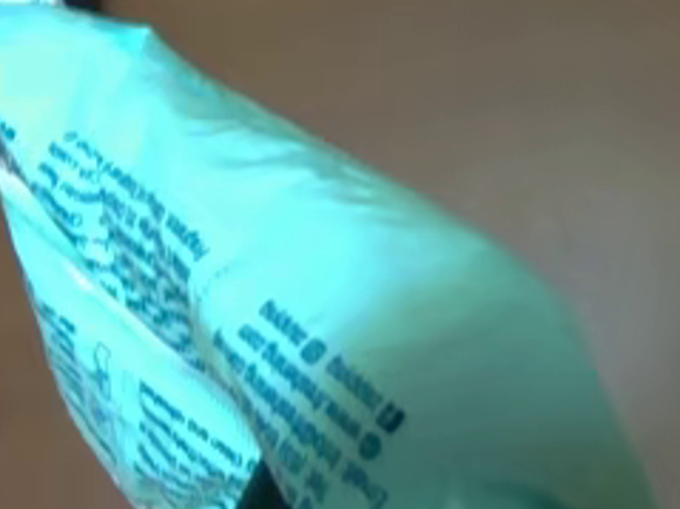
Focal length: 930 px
Question: Estimate the distance between the camera and the spot at (621,302). Use a full sentence.
Answer: In camera coordinates, the spot at (621,302) has a depth of 46.4cm.

Question: Tell me the distance between the camera and the spot at (644,413). Tell me briefly.
Answer: Measured from the camera, the spot at (644,413) is 45.1cm away.

Question: Which one is less deep in the scene, the spot at (465,425) or the spot at (539,129)? Use a full sentence.
Answer: Of the spot at (465,425) and the spot at (539,129), nearest the camera position is the spot at (465,425).

Question: From where this photo was taken, how far away is the spot at (214,44)? Use a full sentence.
Answer: Looking through the camera, the spot at (214,44) is about 54.3cm away.

Question: Which of these is closer to the viewer: the spot at (539,493) or the spot at (564,189)? Use a full sentence.
Answer: Comparing how far the spot at (539,493) and the spot at (564,189) are from the camera, the nearer is the spot at (539,493).

